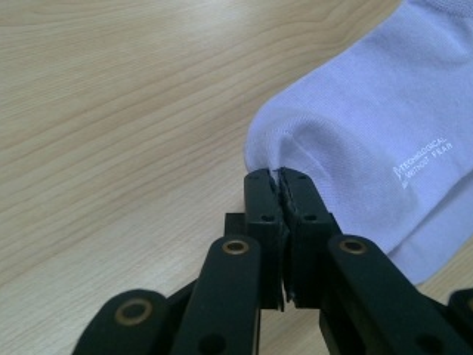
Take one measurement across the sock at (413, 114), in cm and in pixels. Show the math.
Real size ≈ 8.2 cm
Edge pixels: (353, 46), (467, 174)
Size in pixels = √((467 - 353)² + (174 - 46)²) = 171 px
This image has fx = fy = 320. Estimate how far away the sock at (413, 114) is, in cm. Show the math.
Distance from the camera = focal length × real size / size in pixels = 320 × 8.2 / 171 = 15.3 cm
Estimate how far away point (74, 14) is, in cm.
23.6
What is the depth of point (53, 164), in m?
0.185
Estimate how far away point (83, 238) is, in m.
0.169
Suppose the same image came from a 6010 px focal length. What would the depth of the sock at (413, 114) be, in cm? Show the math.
Distance from the camera = focal length × real size / size in pixels = 6010 × 8.2 / 171 = 288.2 cm
